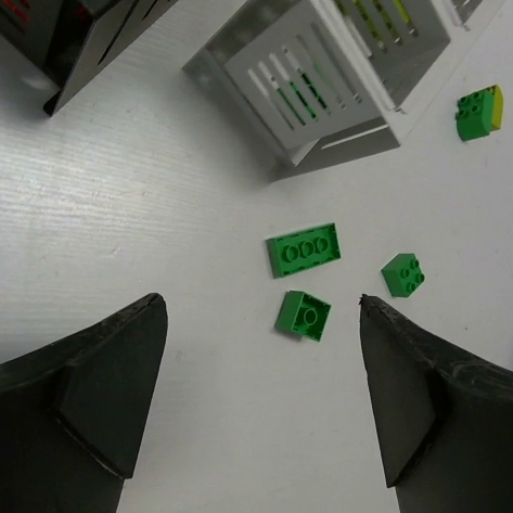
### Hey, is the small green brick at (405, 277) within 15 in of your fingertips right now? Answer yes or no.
Yes

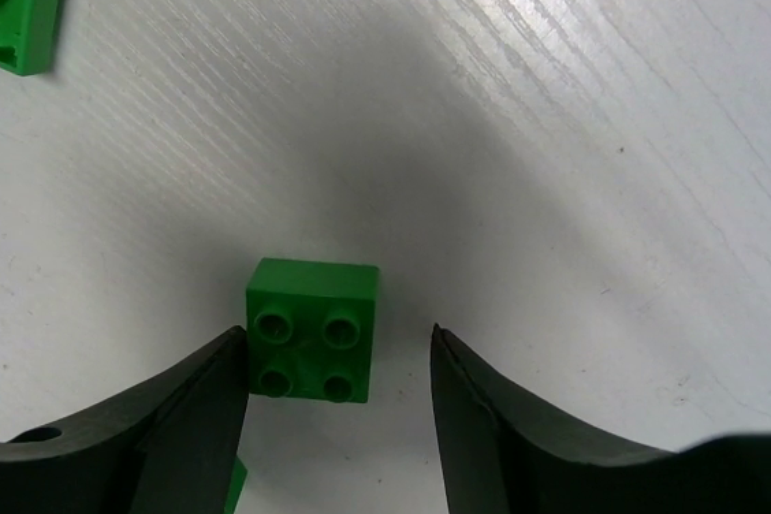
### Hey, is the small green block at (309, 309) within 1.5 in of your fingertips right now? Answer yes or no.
Yes

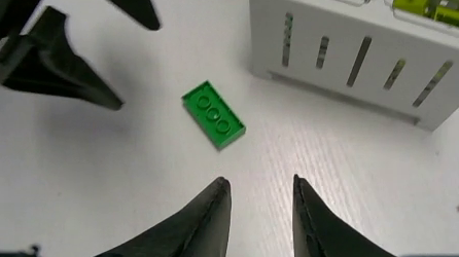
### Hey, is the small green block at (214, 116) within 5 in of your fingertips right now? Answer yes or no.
No

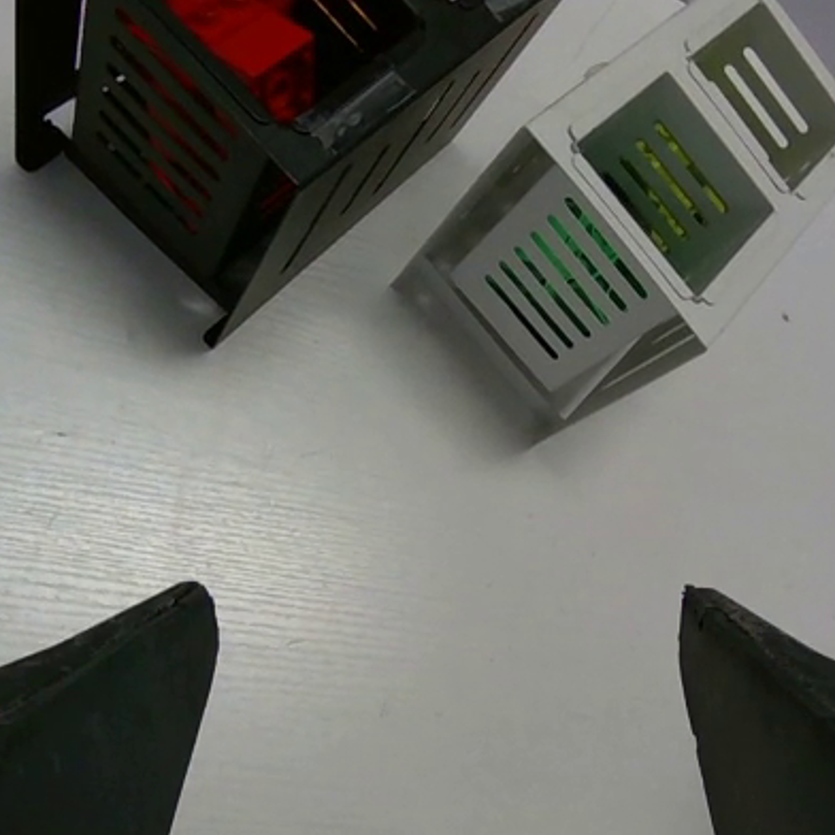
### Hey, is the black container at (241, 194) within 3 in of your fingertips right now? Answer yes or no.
No

